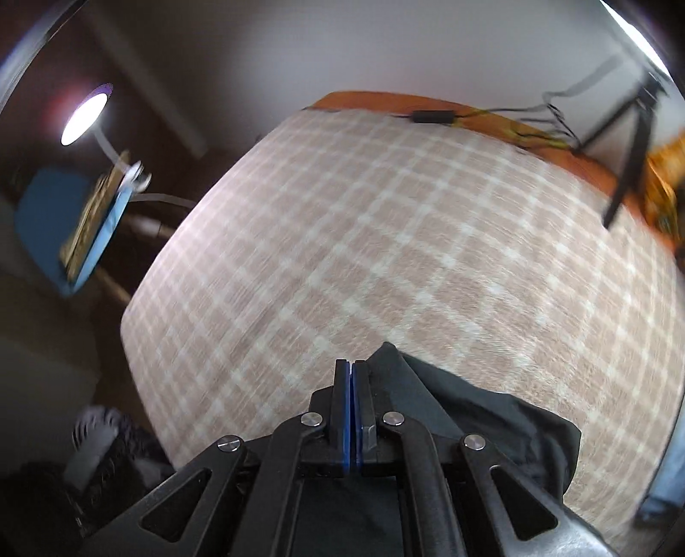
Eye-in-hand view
Do you see a black adapter anywhere? Return a boolean.
True

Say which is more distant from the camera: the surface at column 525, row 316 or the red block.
There isn't a red block in this view.

